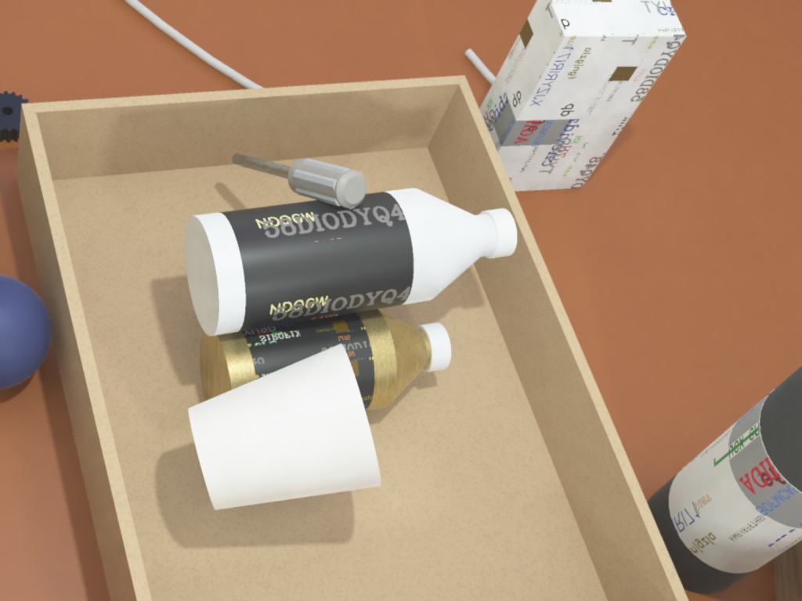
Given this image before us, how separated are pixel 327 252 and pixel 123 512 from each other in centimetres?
18.2

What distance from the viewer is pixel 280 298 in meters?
0.71

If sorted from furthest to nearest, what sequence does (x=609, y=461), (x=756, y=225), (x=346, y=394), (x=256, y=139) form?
(x=756, y=225) → (x=256, y=139) → (x=609, y=461) → (x=346, y=394)

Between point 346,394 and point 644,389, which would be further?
point 644,389

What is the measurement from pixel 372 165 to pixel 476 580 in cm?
31.0

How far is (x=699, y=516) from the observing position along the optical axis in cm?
76.2

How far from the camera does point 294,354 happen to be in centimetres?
74.0

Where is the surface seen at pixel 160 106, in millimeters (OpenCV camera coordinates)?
(-150, -122, 798)

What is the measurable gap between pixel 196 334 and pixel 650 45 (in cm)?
34.6

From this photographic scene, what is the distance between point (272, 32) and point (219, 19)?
4.0 cm

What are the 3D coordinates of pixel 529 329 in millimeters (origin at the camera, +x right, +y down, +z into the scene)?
(84, 19, 835)

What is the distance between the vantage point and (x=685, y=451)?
869mm

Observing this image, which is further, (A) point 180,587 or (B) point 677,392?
(B) point 677,392

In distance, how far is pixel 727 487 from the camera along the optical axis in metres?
0.73

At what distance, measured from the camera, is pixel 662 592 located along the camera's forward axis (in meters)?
0.73

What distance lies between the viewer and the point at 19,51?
880 millimetres

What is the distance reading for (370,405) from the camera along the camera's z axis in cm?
77.5
